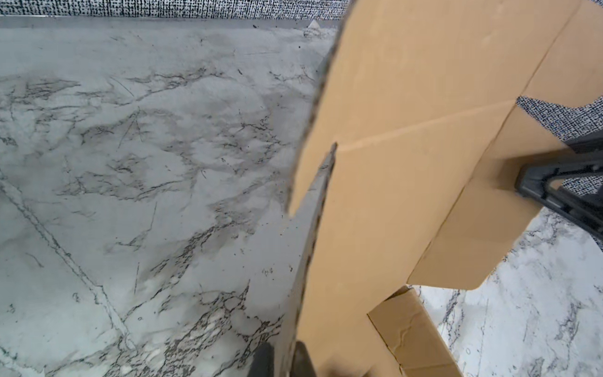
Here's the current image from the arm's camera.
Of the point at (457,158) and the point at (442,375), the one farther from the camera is the point at (442,375).
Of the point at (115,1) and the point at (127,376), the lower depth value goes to the point at (127,376).
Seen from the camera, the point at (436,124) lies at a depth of 0.117 metres.
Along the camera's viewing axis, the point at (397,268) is 0.215 metres out.
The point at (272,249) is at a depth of 0.285 metres.
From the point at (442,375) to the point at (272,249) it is 0.172 metres.
